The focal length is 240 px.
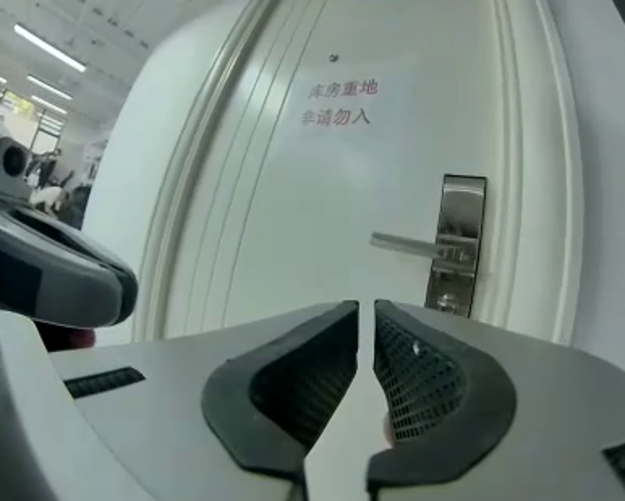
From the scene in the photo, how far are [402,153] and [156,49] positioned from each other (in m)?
1.768

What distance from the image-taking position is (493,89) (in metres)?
0.302

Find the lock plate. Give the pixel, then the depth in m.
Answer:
[459, 245], 0.329 m

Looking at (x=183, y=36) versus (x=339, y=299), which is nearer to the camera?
(x=339, y=299)

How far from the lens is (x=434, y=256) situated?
1.008ft

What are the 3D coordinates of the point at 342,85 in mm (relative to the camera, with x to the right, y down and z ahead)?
(59, -370, 466)

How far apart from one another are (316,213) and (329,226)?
3.9 cm

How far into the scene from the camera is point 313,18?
54.5 centimetres

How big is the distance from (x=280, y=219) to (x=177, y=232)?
14.31 inches

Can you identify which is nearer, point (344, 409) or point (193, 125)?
point (344, 409)

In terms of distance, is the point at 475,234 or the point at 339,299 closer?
the point at 475,234

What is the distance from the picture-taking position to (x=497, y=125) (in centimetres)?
29.6

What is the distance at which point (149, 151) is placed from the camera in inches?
31.45

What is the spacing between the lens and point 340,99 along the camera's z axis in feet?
1.524

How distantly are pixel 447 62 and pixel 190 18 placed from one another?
154.2 cm

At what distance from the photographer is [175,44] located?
0.959 metres

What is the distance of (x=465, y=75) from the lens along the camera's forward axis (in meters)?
0.329

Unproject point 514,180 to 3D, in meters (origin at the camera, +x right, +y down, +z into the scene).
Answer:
(0.289, -0.086, 0.270)
